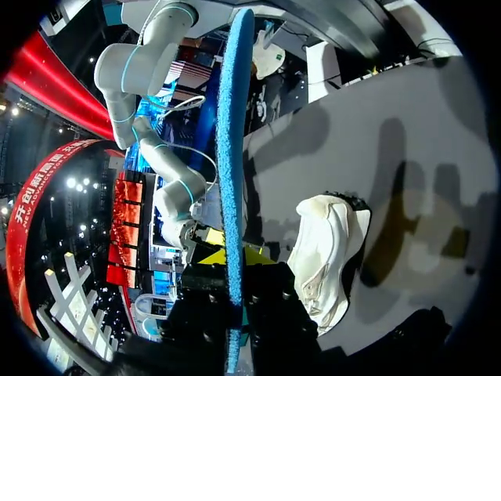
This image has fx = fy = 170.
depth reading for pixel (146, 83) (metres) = 0.258
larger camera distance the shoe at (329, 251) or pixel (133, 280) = pixel (133, 280)
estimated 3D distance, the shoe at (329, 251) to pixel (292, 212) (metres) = 0.224
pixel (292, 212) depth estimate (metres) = 0.407
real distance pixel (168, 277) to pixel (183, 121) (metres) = 5.805
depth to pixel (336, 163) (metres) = 0.294
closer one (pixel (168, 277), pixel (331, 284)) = pixel (331, 284)
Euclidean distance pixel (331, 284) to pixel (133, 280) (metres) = 7.690
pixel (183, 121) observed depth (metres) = 2.092
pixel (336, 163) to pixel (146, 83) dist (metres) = 0.435
